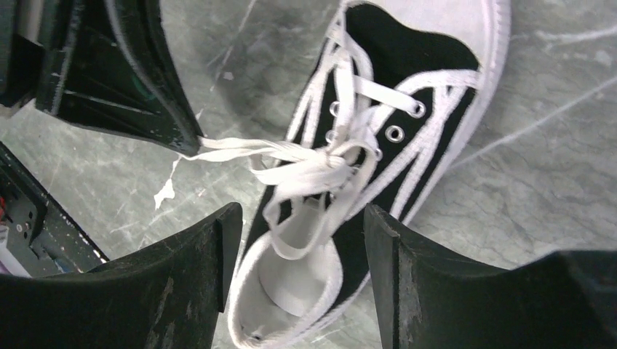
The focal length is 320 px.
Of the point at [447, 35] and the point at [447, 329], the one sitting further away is the point at [447, 35].
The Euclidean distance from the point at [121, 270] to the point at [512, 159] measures 7.7 inches.
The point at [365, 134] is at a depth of 6.3 inches.
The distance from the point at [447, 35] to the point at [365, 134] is 2.4 inches.
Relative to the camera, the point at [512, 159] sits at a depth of 7.1 inches.
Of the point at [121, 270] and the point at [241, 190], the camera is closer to the point at [121, 270].
